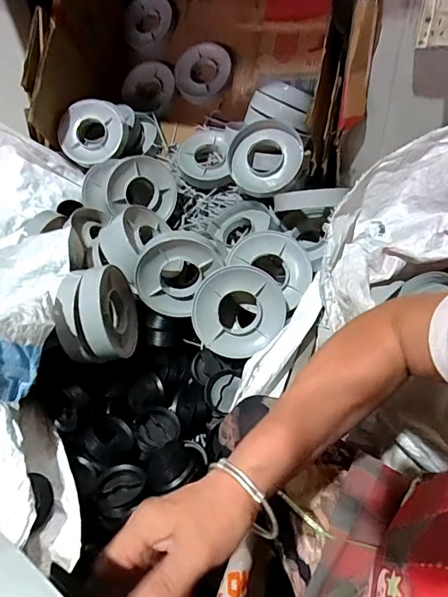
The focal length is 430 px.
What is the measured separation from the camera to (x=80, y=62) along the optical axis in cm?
115.7

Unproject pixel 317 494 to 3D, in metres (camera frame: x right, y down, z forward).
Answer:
(0.104, 0.216, 0.476)

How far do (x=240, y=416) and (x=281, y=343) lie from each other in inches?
8.21

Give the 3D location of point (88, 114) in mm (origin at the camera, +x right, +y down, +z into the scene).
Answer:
(-343, -466, 1091)

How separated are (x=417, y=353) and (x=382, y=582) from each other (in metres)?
0.159

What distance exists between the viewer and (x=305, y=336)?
0.729m

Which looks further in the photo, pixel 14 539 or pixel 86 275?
pixel 86 275

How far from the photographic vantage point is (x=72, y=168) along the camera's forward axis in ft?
3.689

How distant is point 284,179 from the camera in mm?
940

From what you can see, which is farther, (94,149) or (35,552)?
(94,149)

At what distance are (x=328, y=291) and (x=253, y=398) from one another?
0.216 metres

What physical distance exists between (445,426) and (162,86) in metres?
1.158

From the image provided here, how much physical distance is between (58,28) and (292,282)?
851 millimetres

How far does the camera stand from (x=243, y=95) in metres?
1.220

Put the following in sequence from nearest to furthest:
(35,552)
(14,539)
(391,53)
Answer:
(14,539)
(35,552)
(391,53)

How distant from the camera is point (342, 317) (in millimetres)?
678

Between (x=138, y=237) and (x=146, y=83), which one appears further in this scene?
(x=146, y=83)

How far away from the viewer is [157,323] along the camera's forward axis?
0.790 m

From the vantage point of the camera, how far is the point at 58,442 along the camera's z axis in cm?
67.5

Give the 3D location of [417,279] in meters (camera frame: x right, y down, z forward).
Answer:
(0.328, -0.033, 0.728)

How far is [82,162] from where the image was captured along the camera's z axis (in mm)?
1104

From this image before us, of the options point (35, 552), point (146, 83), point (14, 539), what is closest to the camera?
point (14, 539)

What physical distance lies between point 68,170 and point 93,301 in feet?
1.984
